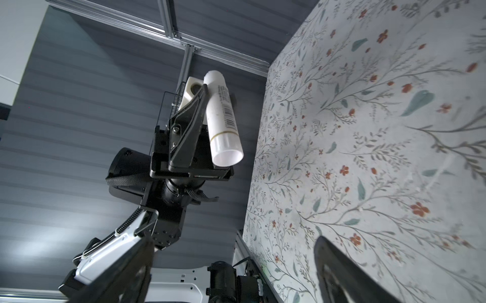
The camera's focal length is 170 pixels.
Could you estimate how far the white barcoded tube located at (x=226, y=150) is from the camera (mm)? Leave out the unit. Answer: 129
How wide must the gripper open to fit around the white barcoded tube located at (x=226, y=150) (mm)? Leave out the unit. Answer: 23
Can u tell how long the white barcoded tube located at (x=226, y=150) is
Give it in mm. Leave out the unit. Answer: 90
